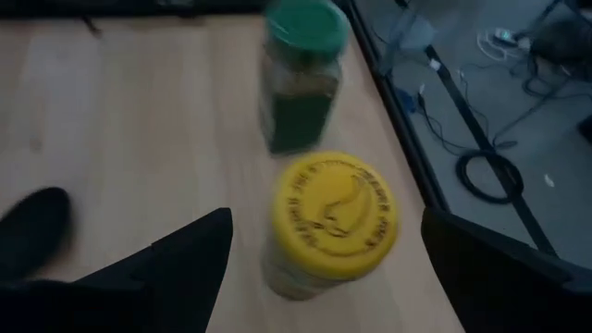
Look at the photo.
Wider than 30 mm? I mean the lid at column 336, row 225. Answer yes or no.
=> Yes
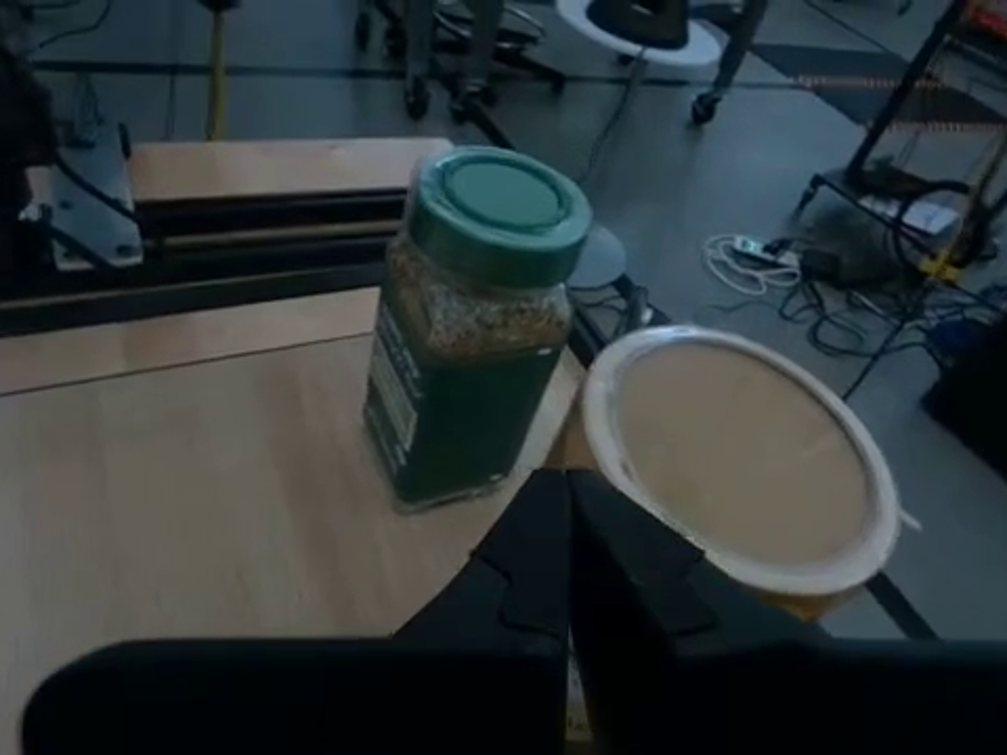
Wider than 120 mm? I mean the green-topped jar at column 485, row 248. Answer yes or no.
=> No
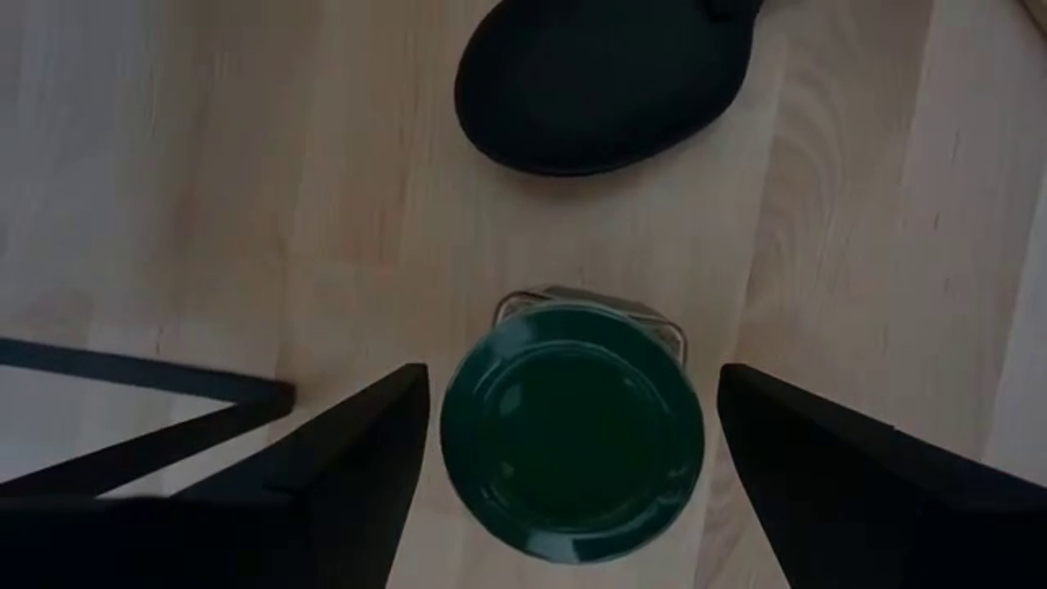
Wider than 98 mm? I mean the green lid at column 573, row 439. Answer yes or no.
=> No
